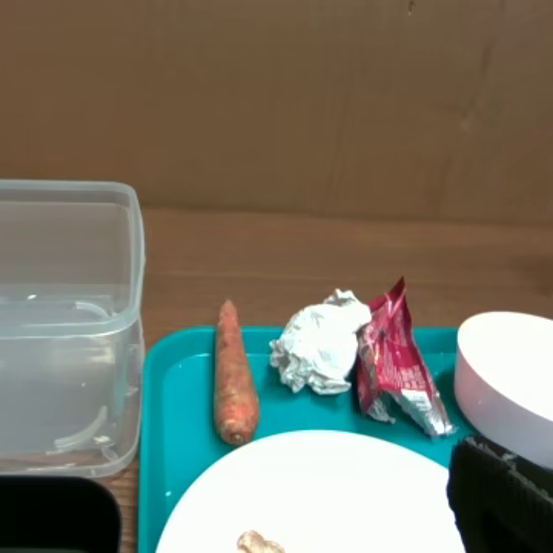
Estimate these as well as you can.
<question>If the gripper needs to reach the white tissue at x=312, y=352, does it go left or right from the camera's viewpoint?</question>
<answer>right</answer>
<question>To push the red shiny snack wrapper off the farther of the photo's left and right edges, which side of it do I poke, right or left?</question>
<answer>right</answer>
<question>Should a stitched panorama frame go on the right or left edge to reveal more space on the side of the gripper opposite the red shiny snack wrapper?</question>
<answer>left</answer>
